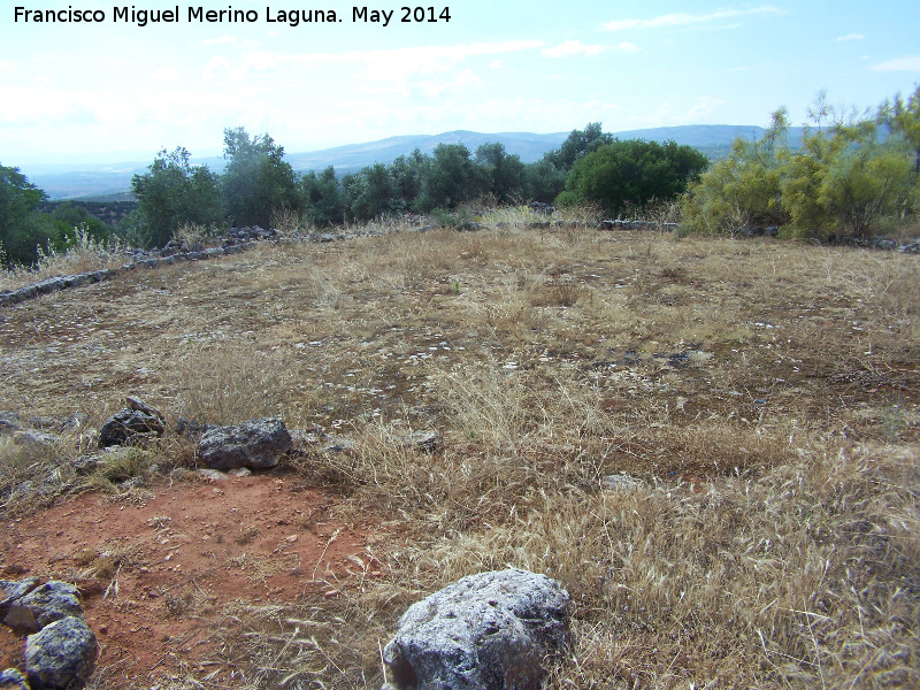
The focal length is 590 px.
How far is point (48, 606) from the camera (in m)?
2.22
